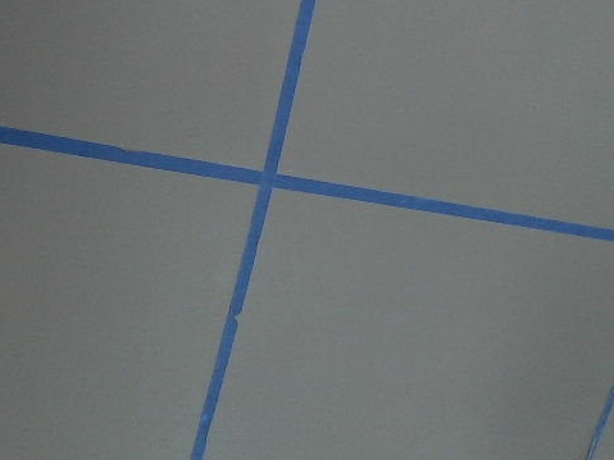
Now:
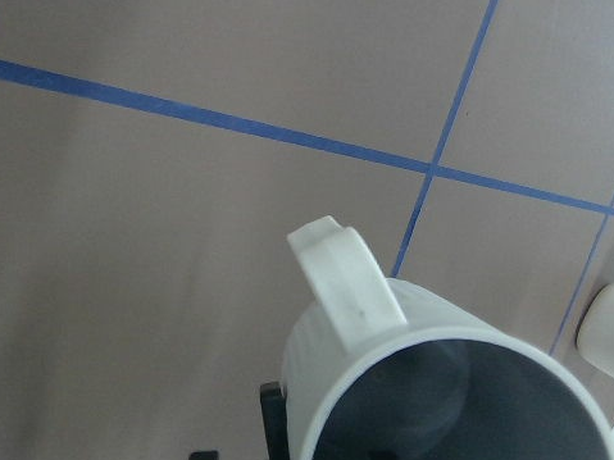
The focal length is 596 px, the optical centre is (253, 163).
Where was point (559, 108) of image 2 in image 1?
out of view
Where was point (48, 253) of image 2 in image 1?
[318, 319]
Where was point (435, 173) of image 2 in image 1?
out of view
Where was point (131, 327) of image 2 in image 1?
[379, 382]
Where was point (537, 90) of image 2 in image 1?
out of view
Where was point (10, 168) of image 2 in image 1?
[294, 255]
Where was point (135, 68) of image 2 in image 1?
[386, 173]
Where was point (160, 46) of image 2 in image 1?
[406, 154]
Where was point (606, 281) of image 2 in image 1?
out of view
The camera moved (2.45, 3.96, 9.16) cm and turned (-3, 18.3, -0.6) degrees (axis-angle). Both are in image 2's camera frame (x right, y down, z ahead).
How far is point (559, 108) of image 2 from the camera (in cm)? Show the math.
Match in image 1: out of view, so can't triangulate
Estimated depth ≈ 63.1 cm
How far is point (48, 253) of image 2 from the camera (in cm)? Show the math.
Match in image 1: (318, 319)
Lens distortion: small
Corrected for the turn = (318, 319) rotated by (3, -18.3, 0.6) degrees = (124, 288)
Parallax in x = 124 − 48 = 76 px
Pixels from centre = 124 − 253 = -129 px
Depth = (focal length × move right − pixels from centre × move ahead) / parallax = (596 × 2.45 − (-129) × 9.16) / 76 = (1460.2 − (-1181.64)) / 76 = 2641.84 / 76 = 34.8 cm
